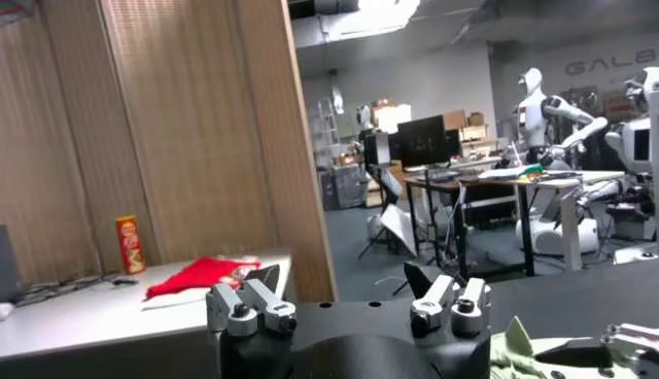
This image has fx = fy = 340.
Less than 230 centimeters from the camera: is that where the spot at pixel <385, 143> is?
No.
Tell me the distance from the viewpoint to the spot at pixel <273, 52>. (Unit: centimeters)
I'd estimate 116.0 centimeters.
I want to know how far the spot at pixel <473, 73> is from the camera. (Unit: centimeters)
Around 708.0 centimeters.
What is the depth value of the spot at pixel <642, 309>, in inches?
About 20.3 inches from the camera.
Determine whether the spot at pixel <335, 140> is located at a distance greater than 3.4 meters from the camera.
Yes.
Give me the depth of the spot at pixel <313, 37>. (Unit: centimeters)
Its depth is about 654.2 centimeters.
